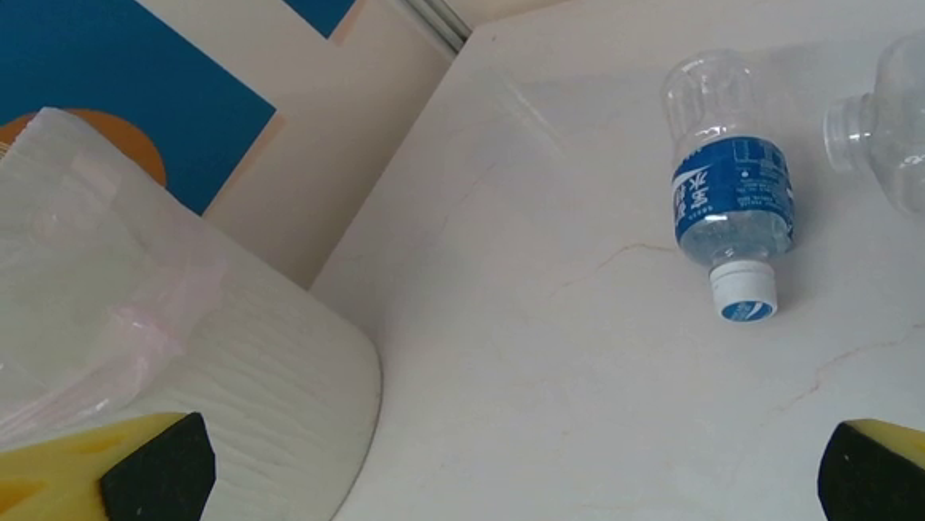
1. How far away from the fingertips is the blue-labelled bottle?
Roughly 10.2 inches.
2. gripper pushed 10 inches where it points... still short of the white cap at column 744, row 293? True or false?
False.
3. How should I move, left or right, to get my gripper in line with the white cap at column 744, row 293?
Right.
